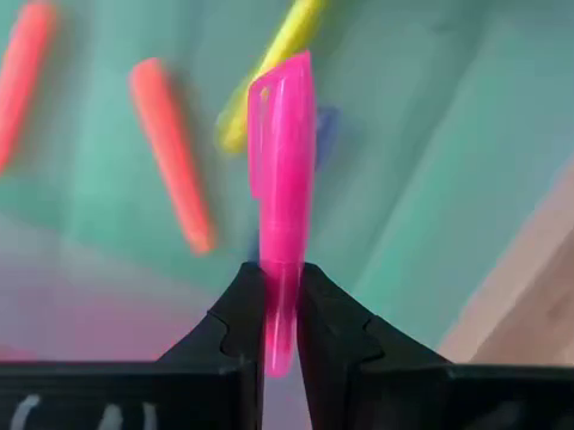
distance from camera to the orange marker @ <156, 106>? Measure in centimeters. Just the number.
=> 16.1
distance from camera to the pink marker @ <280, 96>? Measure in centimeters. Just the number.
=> 8.3
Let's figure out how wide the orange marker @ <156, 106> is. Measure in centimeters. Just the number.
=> 1.5
